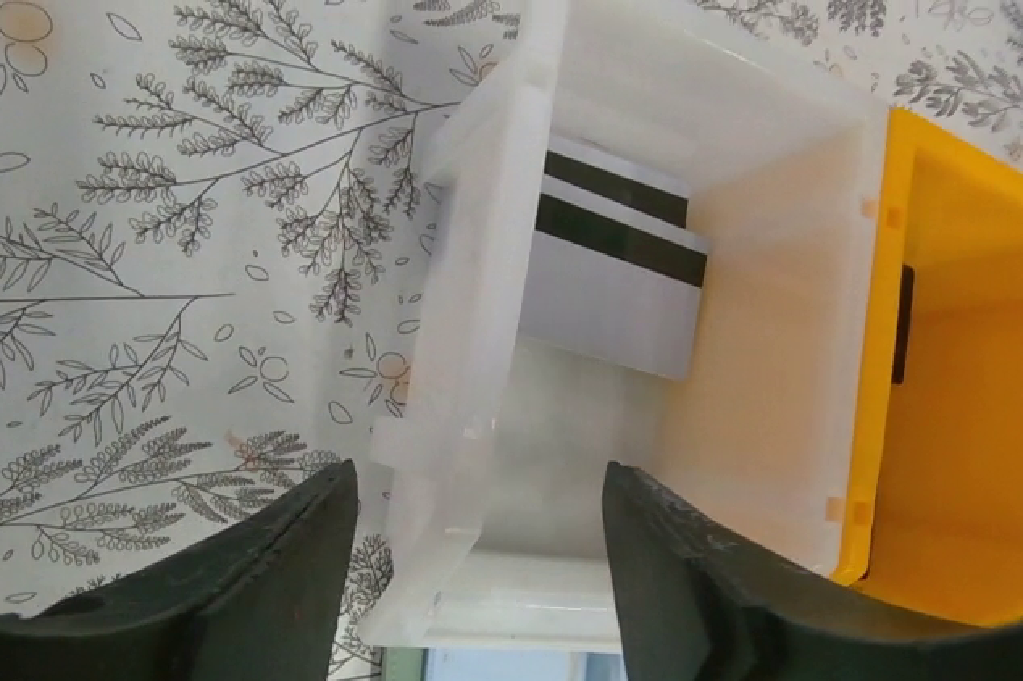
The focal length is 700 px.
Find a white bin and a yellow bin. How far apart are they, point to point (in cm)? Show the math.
White bin: at (630, 76), depth: about 20.1 cm
Yellow bin: at (967, 549), depth: about 26.3 cm
Difference in the image plane: about 20.8 cm
Depth difference = 26.3 - 20.1 = 6.2 cm
Total distance = sqrt(difference in the image plane^2 + depth difference^2) = sqrt(20.8^2 + 6.2^2) = 21.7 cm
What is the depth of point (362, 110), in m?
0.222
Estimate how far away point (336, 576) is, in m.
0.126
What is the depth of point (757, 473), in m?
0.217
